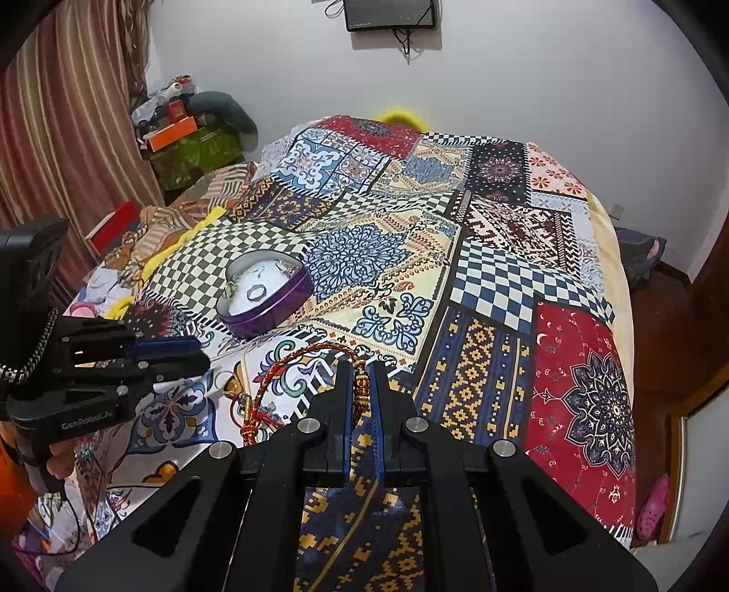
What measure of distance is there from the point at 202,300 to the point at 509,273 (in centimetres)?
36.0

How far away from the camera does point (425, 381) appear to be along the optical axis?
0.195 m

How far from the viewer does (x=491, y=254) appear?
30.5 cm

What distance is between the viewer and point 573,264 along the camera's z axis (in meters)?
0.343

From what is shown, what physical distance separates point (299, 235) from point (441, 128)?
1145 mm

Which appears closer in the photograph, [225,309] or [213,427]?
[213,427]

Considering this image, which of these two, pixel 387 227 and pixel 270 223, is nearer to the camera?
pixel 387 227

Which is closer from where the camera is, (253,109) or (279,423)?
(279,423)

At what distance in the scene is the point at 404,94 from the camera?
104.6cm

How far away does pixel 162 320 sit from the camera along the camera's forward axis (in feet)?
0.966

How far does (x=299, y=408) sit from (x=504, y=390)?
0.150m

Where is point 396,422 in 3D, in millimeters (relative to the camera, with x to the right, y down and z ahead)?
(13, 38, 82)

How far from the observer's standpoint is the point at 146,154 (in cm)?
119.6

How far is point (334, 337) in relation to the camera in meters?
0.218

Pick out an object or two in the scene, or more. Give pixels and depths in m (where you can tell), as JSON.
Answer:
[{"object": "red braided bracelet", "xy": [275, 369]}, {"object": "heart-shaped tin", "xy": [264, 295], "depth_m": 0.276}, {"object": "patchwork bedspread", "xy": [502, 283], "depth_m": 0.248}]

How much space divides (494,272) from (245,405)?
0.257m

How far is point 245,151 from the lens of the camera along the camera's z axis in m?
1.591

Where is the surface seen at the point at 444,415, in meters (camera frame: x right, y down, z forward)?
(0.061, 0.078, 0.176)
